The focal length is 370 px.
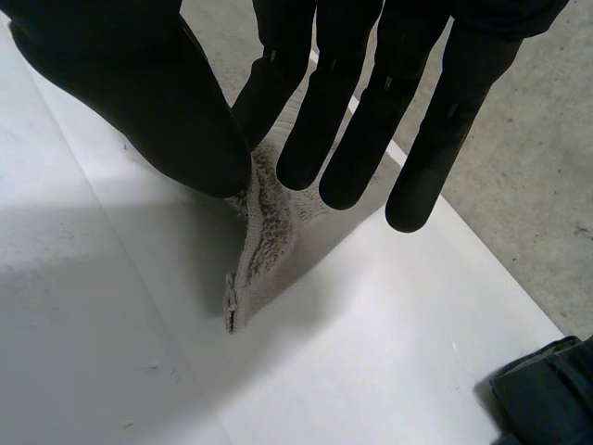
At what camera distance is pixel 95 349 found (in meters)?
0.096

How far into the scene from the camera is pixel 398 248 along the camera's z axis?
0.280 m

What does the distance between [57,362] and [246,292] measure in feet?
0.223

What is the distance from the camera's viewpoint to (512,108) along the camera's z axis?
1.703ft

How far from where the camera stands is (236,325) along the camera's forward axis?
0.431 ft

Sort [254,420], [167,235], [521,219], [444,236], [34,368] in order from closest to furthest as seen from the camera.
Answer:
[34,368], [254,420], [167,235], [444,236], [521,219]

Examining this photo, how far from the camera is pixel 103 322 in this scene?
0.334 ft

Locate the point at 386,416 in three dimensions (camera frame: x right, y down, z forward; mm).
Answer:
(40, 84, 155)

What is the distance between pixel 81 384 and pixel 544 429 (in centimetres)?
21.7

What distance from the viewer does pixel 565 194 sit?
1.630 feet

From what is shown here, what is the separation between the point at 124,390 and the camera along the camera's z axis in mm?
95

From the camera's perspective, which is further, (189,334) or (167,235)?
(167,235)

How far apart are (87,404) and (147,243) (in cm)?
5.6

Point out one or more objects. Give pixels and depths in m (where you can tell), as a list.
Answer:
- dark cloth [547, 389]: 0.193 m
- towel [263, 232]

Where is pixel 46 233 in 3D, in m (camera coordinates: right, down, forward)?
(-0.074, 0.004, 0.108)

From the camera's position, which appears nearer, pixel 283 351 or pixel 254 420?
pixel 254 420

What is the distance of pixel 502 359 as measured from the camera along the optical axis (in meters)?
0.273

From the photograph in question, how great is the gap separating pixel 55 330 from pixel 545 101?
606mm
